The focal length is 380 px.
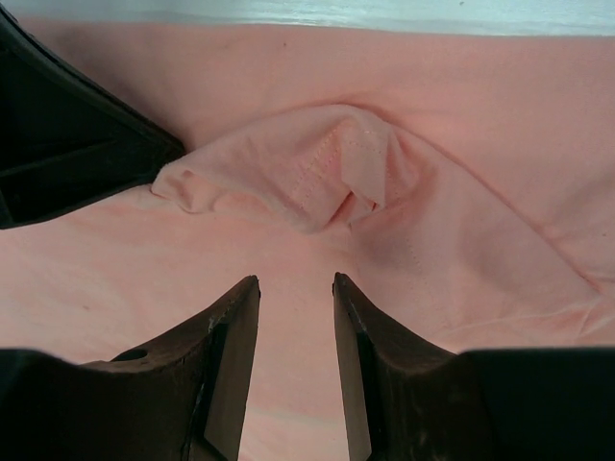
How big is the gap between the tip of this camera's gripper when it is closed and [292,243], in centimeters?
4.6

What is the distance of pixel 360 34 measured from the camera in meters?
0.145

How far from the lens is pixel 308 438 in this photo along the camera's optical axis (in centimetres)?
25.5

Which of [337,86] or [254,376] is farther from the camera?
[254,376]

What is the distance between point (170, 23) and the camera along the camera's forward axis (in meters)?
0.167

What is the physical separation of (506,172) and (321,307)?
0.114 meters

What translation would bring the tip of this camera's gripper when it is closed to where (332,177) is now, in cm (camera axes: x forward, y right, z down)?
(1.8, 1.5, -4.4)

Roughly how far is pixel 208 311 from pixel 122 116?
0.099 meters

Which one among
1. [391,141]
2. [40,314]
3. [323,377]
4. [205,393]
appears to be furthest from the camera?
[40,314]

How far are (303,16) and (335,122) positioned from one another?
0.045m

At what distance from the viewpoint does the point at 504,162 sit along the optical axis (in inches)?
6.05

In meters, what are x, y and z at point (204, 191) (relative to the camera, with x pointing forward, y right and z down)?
(0.178, -0.049, -0.020)

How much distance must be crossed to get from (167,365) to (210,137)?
13.9 centimetres

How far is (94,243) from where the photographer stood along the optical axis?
23.3 cm

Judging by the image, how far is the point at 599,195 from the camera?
0.478ft

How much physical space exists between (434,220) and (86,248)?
0.209 metres

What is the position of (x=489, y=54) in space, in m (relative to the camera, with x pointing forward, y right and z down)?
(0.142, 0.068, -0.068)

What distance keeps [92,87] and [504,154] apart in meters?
0.164

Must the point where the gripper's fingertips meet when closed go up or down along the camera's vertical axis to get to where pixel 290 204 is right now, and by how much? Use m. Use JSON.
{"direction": "up", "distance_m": 0.032}

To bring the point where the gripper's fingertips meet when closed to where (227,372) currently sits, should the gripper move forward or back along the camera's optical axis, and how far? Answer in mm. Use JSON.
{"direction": "back", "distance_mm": 60}

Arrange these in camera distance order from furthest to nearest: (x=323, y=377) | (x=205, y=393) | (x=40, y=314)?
(x=40, y=314) > (x=323, y=377) > (x=205, y=393)

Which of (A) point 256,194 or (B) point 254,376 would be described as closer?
(A) point 256,194

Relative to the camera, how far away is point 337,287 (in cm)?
12.8

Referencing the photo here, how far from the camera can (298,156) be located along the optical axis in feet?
0.549

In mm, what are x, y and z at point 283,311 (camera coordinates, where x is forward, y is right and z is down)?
(216, -14, 45)

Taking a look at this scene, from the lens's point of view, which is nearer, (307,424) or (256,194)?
(256,194)

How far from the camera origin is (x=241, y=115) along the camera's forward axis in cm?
17.3
